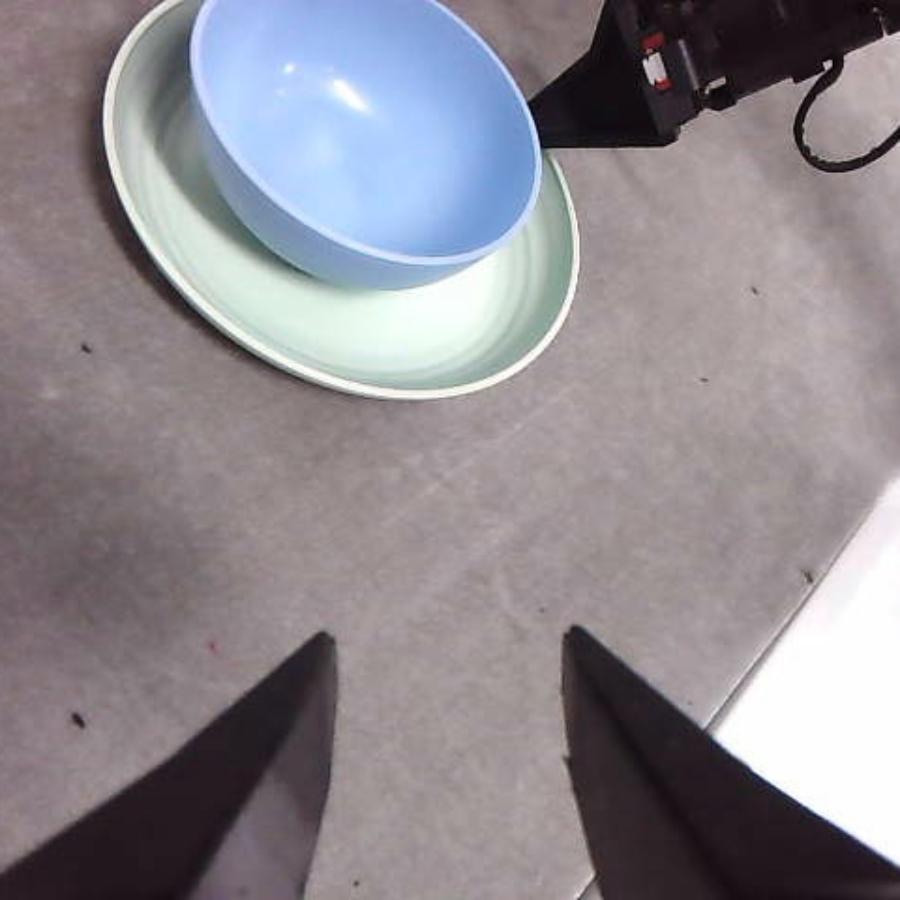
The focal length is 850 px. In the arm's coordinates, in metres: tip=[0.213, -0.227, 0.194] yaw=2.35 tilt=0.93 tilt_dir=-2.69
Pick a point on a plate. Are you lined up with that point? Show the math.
Plate: at (404, 329)
Spot straight below the gripper: (230, 799)
Offset right in the image: about 0.047 m
Offset up in the image: about 0.184 m
Image right, in the arm's axes = (cos(yaw), sin(yaw)) = (cos(2.35), sin(2.35)) = (-0.703, 0.711)
Image up, in the arm's axes = (-sin(yaw), cos(yaw)) = (-0.711, -0.703)
Move = offset right * image right + offset up * image up = 0.047 * (-0.703, 0.711) + 0.184 * (-0.711, -0.703) = (-0.164, -0.096) m
Target = tip + move = (0.213, -0.227) + (-0.164, -0.096) = (0.049, -0.323) m
Length of the move = sqrt((-0.164)^2 + (-0.096)^2) = 0.190 m
Lined up (within 0.02 m)? 0.190 >= 0.02, so no
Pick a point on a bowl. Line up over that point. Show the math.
Bowl: at (366, 137)
Spot straight below the gripper: (230, 799)
Offset right in the image: about 0.022 m
Offset up in the image: about 0.276 m
Image right, in the arm's axes = (cos(yaw), sin(yaw)) = (cos(2.35), sin(2.35)) = (-0.703, 0.711)
Image up, in the arm's axes = (-sin(yaw), cos(yaw)) = (-0.711, -0.703)
Move = offset right * image right + offset up * image up = 0.022 * (-0.703, 0.711) + 0.276 * (-0.711, -0.703) = (-0.212, -0.178) m
Target = tip + move = (0.213, -0.227) + (-0.212, -0.178) = (0.001, -0.405) m
Length of the move = sqrt((-0.212)^2 + (-0.178)^2) = 0.277 m
Already lined up (within 0.02 m)? 0.277 >= 0.02, so no
